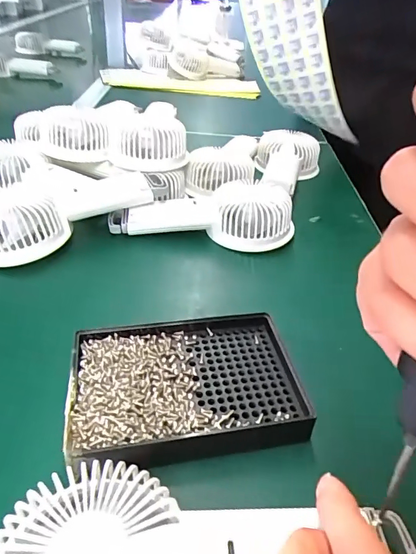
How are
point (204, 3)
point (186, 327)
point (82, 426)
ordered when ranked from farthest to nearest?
point (204, 3)
point (186, 327)
point (82, 426)

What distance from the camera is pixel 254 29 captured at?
59.3 centimetres

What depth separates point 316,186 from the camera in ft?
1.729

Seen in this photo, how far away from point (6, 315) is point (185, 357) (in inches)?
6.44

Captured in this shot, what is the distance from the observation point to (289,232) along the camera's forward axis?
1.344 ft

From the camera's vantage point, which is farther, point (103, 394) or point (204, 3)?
point (204, 3)

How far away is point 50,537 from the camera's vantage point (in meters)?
0.163

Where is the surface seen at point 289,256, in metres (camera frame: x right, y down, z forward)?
(0.081, -0.020, 0.408)

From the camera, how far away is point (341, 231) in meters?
0.446

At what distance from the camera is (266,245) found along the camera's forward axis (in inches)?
15.71

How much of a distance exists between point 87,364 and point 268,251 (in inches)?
8.42

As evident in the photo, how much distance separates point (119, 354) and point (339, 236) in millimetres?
279

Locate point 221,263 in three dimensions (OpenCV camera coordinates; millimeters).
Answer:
(13, -13, 392)

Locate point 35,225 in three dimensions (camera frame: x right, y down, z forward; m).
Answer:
(-0.147, -0.044, 0.349)

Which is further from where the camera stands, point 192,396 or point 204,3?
point 204,3

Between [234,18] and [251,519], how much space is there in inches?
57.27

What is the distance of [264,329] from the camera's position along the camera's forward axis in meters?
0.301

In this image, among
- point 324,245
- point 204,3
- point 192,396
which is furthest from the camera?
point 204,3

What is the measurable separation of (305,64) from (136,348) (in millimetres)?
509

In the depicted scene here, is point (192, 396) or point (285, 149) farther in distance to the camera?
point (285, 149)

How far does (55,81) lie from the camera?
870 mm

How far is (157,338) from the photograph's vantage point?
283 millimetres

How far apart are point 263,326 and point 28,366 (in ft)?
0.629
